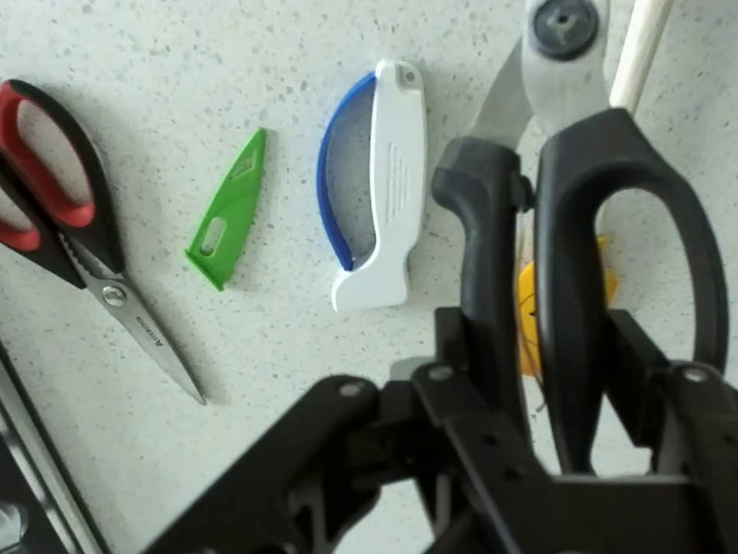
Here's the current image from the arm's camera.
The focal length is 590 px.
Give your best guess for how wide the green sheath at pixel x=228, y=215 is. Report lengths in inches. About 1.0 inches.
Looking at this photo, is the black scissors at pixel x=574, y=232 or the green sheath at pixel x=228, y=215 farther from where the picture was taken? The green sheath.
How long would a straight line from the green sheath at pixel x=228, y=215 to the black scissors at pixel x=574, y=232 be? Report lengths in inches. It comes to 9.5 inches.
